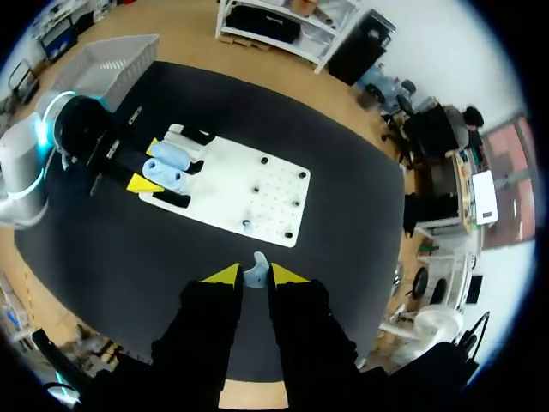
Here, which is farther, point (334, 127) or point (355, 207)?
point (334, 127)

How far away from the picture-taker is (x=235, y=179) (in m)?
0.32

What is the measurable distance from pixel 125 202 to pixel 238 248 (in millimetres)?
227

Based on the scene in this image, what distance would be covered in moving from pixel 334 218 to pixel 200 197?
269mm

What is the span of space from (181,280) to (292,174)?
28.6 centimetres

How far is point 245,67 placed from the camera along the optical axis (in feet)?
4.09

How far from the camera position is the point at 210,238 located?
0.30m

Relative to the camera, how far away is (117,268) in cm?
23.8

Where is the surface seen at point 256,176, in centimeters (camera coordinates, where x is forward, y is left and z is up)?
(33.1, 1.1, 4.4)

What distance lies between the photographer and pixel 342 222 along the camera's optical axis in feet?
1.21

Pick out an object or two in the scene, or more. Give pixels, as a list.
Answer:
- earbud [254, 268]

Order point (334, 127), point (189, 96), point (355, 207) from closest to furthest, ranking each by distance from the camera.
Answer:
point (189, 96), point (355, 207), point (334, 127)

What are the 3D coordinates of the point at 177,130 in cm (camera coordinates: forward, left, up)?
(30.5, 16.5, 13.4)

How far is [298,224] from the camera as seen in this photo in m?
0.34

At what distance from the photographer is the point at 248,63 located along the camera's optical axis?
4.151ft

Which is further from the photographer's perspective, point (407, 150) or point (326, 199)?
point (407, 150)

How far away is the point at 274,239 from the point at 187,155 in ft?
0.69

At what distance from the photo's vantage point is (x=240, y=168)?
1.068ft
